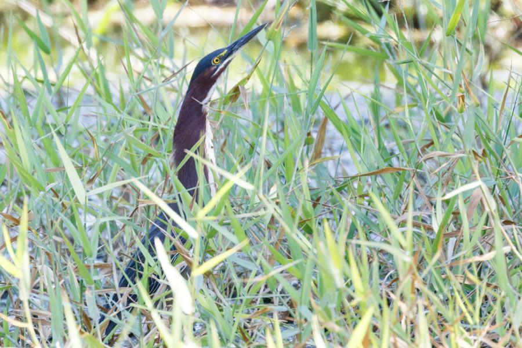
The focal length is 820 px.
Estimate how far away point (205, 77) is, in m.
1.28
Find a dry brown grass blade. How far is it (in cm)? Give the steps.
Pixel: (378, 172)
Edge pixels: (339, 177), (407, 169)
Size in the image = √((407 - 339)² + (177 - 169)²) = 68 px
Physical size ≈ 8.5 cm
Depth = focal length × physical size / size in the image = 820 × 8.5 / 68 = 102.5 cm
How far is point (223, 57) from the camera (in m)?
1.28
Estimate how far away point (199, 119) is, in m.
1.27
